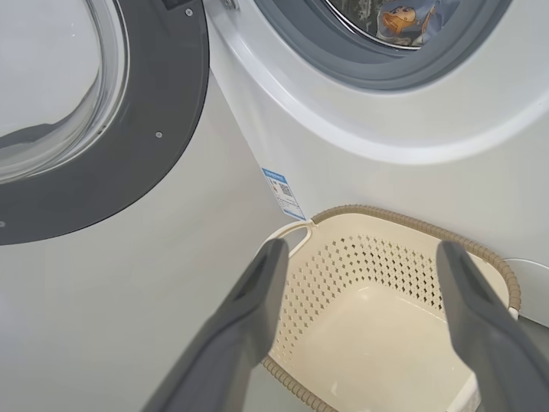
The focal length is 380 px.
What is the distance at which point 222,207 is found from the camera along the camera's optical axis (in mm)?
924

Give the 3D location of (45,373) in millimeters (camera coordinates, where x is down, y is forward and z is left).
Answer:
(284, 695, 384)

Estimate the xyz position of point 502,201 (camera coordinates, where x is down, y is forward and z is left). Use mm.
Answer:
(-6, 329, -217)

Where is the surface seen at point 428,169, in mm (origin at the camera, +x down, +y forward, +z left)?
(-39, 379, -161)

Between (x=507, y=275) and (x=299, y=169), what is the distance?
347 mm

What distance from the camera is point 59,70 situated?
44.6 centimetres

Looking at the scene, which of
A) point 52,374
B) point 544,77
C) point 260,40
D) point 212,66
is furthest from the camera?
point 52,374

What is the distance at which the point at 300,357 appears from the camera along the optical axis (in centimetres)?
52.4

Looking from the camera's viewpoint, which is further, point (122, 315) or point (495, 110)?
point (122, 315)

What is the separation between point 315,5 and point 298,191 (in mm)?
288

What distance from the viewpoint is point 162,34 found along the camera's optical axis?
471mm

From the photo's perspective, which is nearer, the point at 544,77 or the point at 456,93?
the point at 544,77

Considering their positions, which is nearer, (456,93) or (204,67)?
(456,93)

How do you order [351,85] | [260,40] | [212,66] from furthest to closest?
[212,66] → [260,40] → [351,85]

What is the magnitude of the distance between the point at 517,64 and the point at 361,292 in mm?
398

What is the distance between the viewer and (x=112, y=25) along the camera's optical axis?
17.49 inches

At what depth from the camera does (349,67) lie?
411mm

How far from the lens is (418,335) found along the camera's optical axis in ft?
1.585

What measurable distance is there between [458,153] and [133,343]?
60.7cm

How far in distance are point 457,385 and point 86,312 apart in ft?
2.274

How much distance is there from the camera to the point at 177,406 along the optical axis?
64mm

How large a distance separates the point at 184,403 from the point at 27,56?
46.8 cm

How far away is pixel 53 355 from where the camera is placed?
2.382 ft
